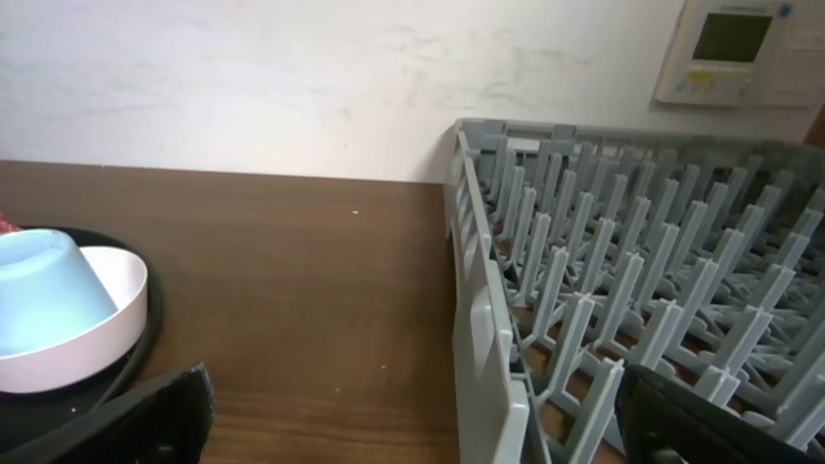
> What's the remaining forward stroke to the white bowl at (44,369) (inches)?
5.0 in
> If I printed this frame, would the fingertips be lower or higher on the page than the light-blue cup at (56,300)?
Lower
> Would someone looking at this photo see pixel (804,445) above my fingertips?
No
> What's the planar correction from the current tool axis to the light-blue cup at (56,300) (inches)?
Left by 8.9 in; down by 3.1 in
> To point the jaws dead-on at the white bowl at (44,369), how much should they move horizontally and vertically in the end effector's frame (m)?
Left by 0.229 m; down by 0.116 m
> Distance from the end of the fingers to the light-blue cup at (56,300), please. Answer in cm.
28.2 cm
